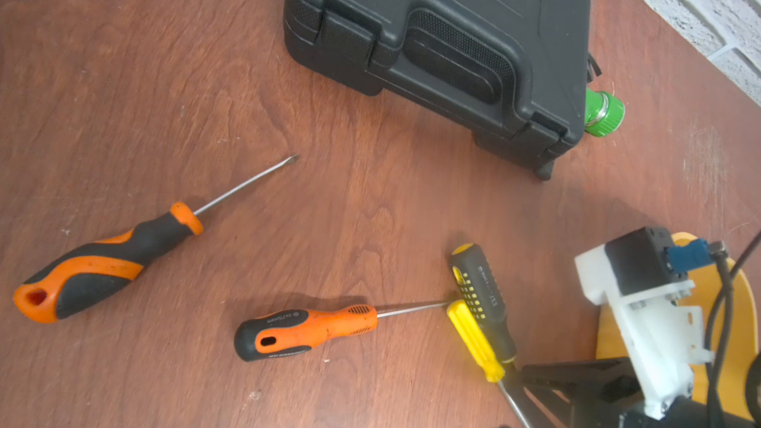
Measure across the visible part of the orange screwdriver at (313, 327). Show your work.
Physical size: about 12.6 cm
Opposite edges: (234, 344), (422, 304)
Size in pixels = sqrt((422 - 234)^2 + (344 - 304)^2) = 192 px
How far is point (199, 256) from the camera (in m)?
0.198
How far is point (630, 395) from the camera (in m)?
0.178
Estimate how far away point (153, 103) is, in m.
0.199
